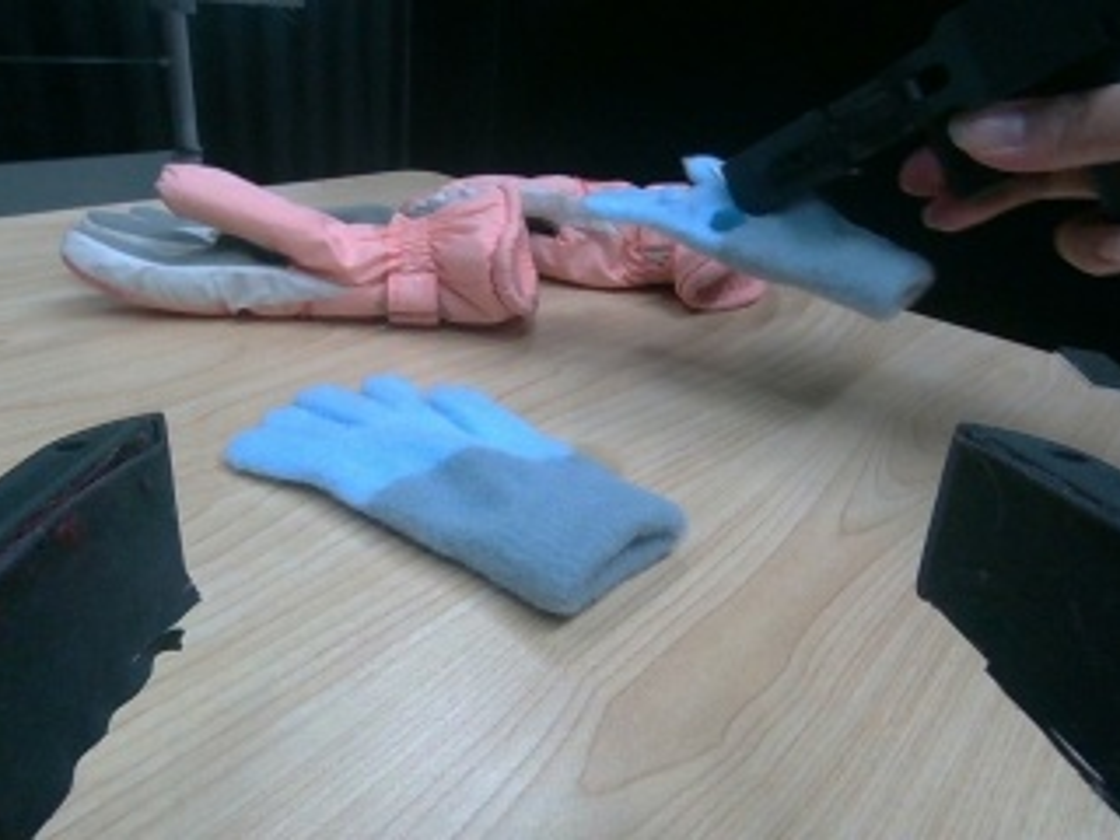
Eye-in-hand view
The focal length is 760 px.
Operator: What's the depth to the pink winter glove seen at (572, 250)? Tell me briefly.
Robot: That's 40.0 cm.
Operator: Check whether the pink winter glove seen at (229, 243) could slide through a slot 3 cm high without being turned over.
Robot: No.
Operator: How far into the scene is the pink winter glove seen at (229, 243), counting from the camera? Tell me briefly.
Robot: I'd say 33.5 cm.
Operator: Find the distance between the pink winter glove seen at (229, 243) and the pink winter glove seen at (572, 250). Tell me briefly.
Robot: Just about 17.2 cm.
